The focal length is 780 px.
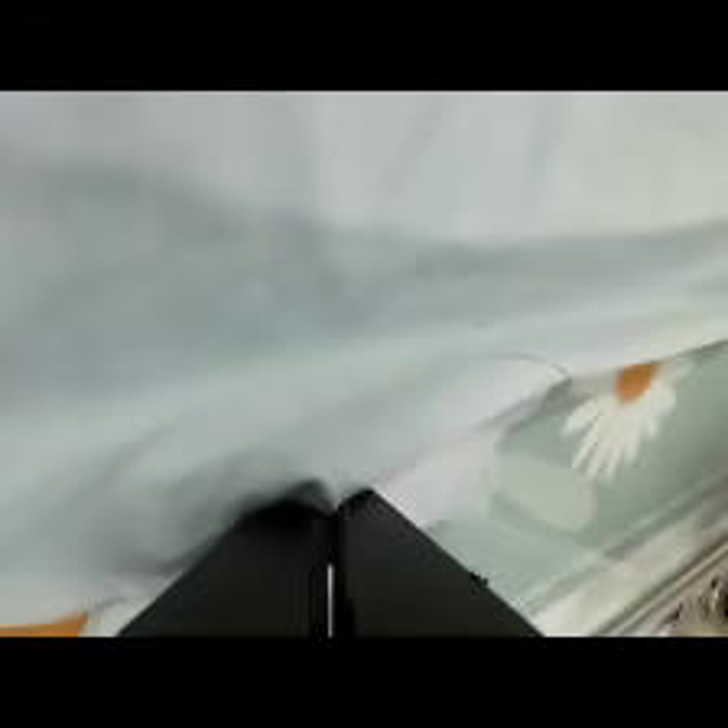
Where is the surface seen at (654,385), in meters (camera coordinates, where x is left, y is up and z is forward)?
(-0.172, -0.005, 0.425)

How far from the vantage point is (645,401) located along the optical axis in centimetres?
42.5

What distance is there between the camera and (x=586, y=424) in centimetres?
39.4

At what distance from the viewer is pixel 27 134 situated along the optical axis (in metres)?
0.175

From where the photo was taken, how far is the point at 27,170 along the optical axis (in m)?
0.178

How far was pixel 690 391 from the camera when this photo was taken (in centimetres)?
45.6

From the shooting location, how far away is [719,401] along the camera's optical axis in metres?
0.489

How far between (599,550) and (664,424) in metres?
0.083

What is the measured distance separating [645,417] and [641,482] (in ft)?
0.167

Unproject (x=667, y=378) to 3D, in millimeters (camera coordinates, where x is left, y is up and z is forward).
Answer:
(-182, -1, 431)

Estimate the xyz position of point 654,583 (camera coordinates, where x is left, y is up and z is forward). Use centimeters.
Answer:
(-21.5, -14.1, 53.1)

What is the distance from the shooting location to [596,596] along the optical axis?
0.479 metres

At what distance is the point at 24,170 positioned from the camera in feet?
0.584

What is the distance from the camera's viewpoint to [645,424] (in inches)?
17.17
